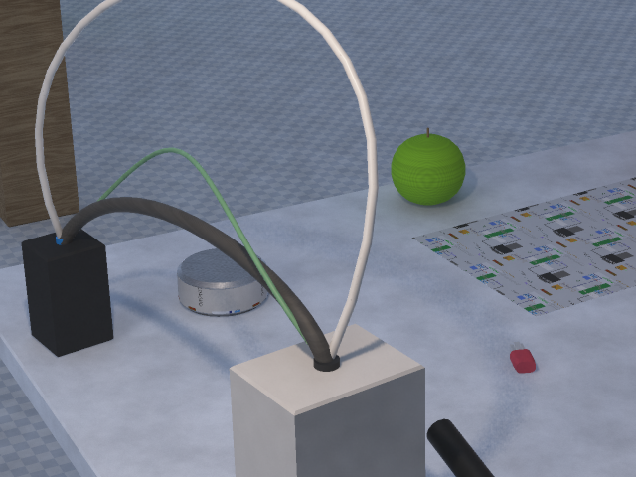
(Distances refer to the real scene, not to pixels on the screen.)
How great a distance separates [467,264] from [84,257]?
0.391 metres

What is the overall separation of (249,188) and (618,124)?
87.4cm

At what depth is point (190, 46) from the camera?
4.347 metres

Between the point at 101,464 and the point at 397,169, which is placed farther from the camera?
the point at 397,169

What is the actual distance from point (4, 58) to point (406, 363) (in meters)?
2.179

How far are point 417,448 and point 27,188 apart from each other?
224.0cm

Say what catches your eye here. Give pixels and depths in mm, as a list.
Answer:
- can (218,285): 1531 mm

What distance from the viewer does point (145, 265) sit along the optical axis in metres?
1.653

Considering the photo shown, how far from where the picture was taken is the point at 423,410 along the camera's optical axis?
1.149 m

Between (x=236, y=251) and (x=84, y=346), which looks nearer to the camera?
(x=236, y=251)

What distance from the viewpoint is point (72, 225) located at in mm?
1458

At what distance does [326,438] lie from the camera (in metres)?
1.104

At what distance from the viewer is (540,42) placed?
4.293m

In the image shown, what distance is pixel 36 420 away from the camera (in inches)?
102.83

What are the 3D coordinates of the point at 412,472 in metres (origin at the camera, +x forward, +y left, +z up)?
(1.163, -0.066, -0.164)

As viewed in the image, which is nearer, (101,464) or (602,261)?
(101,464)

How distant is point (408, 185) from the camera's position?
68.42 inches

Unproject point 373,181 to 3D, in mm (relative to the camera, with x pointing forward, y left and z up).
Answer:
(1119, -37, 38)
